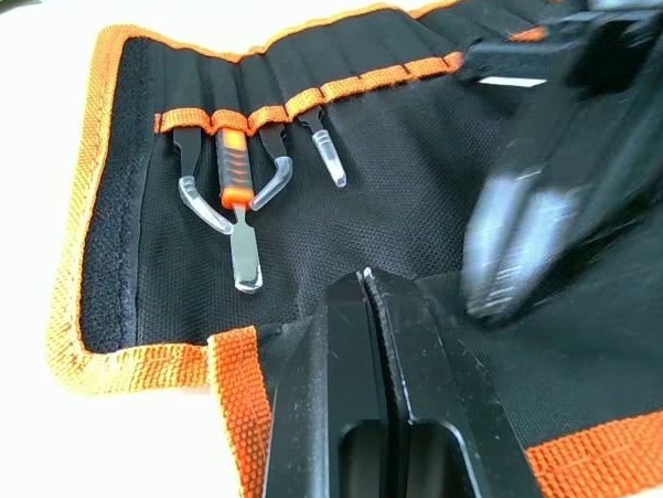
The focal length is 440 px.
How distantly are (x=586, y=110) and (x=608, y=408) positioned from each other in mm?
61

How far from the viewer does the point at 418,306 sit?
76mm

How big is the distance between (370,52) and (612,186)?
12.3 centimetres

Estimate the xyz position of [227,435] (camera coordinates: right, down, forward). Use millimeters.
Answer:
(-19, 34, 79)

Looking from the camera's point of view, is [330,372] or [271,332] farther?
[271,332]

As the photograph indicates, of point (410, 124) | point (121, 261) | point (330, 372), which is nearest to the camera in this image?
point (330, 372)

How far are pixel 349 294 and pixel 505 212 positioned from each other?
0.04 meters

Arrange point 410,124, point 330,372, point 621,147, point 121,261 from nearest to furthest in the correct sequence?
point 330,372 < point 621,147 < point 121,261 < point 410,124

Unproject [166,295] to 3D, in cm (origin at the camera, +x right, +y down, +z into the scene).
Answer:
(-4.2, 1.2, 10.8)

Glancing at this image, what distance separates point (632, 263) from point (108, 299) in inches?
4.86

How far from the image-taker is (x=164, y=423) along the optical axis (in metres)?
0.09

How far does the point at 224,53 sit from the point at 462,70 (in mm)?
102

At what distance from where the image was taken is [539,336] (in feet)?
0.31

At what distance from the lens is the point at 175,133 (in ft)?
0.48

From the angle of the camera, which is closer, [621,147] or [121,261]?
[621,147]

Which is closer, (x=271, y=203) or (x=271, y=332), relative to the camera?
(x=271, y=332)

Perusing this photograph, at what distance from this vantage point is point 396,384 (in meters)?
0.06

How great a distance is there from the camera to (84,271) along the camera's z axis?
0.361 feet

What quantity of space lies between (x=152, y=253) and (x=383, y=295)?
0.223 feet

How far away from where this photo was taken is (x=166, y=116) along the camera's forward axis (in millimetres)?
152

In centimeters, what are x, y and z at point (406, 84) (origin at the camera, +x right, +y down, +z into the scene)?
(2.8, -6.1, 16.1)

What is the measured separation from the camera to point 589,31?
102 millimetres

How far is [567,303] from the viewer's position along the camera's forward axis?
0.10 m
